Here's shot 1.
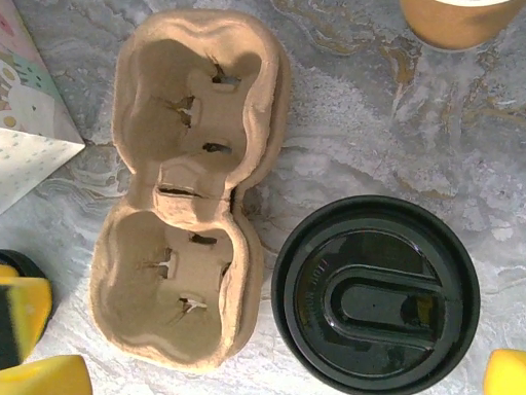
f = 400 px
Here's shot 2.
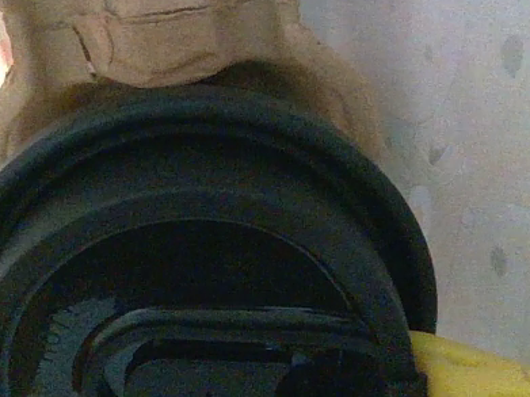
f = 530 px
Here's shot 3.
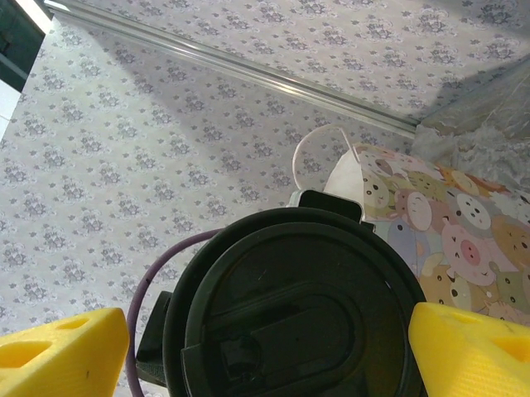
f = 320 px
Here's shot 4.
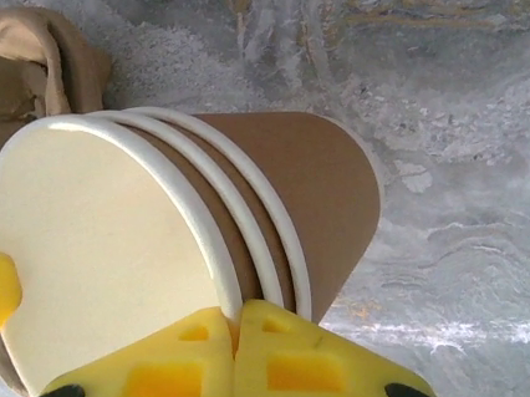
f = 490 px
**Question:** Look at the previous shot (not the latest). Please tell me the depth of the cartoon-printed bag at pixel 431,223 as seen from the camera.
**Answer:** 31.9 cm.

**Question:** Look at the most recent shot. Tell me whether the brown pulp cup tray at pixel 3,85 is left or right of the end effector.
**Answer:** Left.

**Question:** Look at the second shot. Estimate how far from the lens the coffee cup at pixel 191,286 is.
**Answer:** 7.6 cm.

